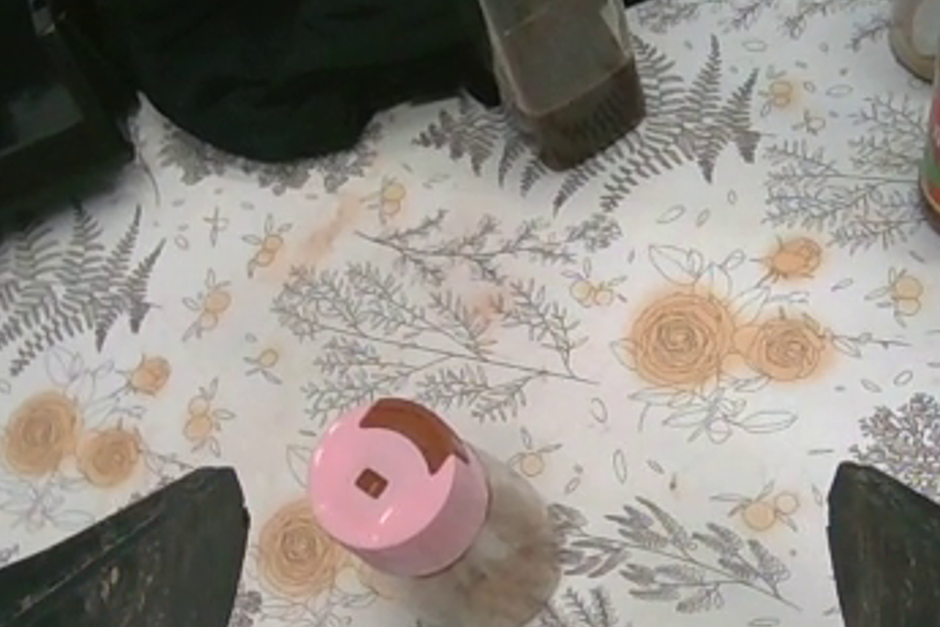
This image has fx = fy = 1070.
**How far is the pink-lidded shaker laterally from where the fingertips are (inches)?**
1.1 inches to the left to line up with the pink-lidded shaker.

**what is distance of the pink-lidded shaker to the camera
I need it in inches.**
The camera is 12.0 inches from the pink-lidded shaker.

